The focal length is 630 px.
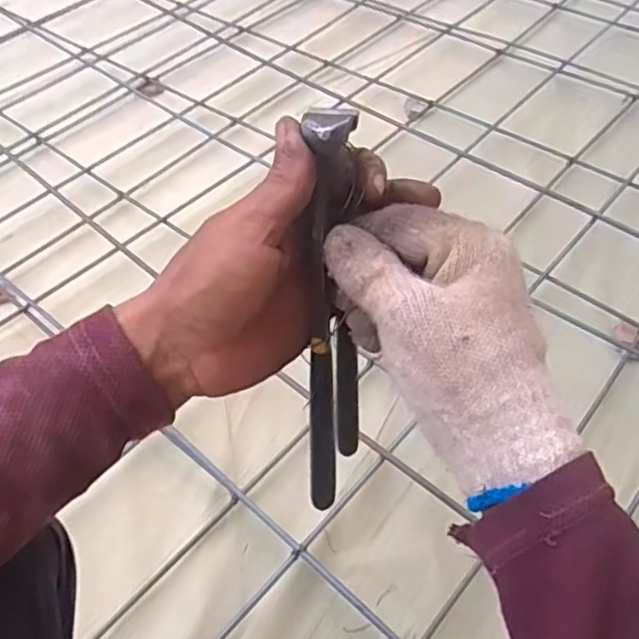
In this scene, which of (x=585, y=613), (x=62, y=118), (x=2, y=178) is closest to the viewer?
(x=585, y=613)

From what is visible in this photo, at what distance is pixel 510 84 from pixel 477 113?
0.371ft

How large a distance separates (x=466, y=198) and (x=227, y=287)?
0.919 m

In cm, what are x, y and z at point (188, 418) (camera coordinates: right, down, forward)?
(-16.7, 12.7, 80.4)

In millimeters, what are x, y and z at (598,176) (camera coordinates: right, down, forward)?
(466, -239, 1054)

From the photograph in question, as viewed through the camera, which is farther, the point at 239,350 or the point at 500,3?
the point at 500,3

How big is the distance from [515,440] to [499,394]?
18mm

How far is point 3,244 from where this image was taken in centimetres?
102.7

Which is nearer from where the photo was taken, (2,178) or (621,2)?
(2,178)

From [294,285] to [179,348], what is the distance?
2.54 inches

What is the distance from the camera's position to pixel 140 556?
0.691 metres

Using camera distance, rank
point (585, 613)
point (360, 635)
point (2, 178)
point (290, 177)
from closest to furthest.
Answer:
point (585, 613)
point (290, 177)
point (360, 635)
point (2, 178)

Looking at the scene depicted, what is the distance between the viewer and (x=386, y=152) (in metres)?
1.144

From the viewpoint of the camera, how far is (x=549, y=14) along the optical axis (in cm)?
140.3

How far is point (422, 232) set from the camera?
0.280m

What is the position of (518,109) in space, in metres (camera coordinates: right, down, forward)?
(0.372, -0.393, 1.180)

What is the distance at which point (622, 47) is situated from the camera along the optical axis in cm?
126.9

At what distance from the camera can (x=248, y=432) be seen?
31.12 inches

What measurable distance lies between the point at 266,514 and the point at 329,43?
1.044 m

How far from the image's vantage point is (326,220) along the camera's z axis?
0.291 metres

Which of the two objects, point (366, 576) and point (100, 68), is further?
point (100, 68)

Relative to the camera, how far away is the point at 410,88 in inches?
49.11
